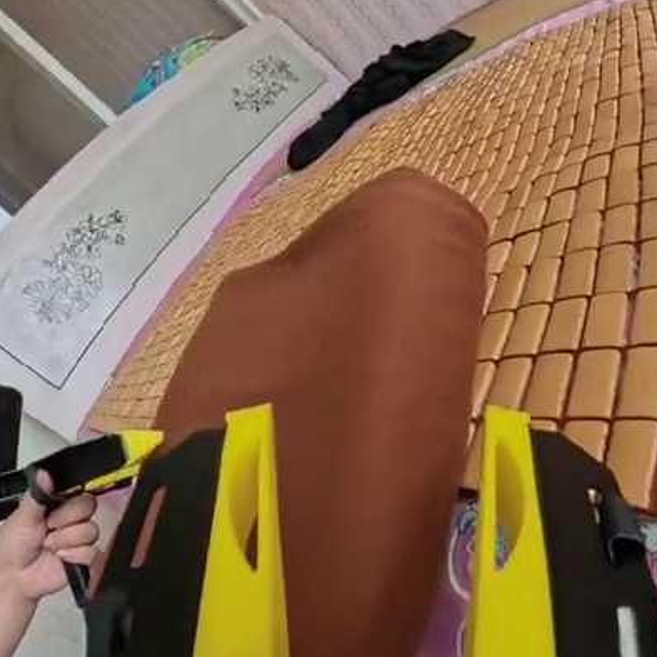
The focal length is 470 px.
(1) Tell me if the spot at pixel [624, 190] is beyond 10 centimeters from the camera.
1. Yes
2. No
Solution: 1
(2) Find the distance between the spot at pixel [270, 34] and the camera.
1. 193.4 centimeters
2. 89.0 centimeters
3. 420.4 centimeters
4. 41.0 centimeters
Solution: 1
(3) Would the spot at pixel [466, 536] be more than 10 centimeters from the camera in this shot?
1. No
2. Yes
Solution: 2
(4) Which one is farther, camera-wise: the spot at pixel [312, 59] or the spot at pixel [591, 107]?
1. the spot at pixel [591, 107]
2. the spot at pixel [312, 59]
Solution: 2
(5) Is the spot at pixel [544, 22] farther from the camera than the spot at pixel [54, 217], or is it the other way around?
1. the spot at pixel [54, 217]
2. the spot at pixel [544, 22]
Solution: 1
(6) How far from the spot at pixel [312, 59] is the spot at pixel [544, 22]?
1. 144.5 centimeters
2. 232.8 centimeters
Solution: 1
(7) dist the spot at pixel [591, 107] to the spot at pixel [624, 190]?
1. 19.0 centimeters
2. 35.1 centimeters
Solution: 1
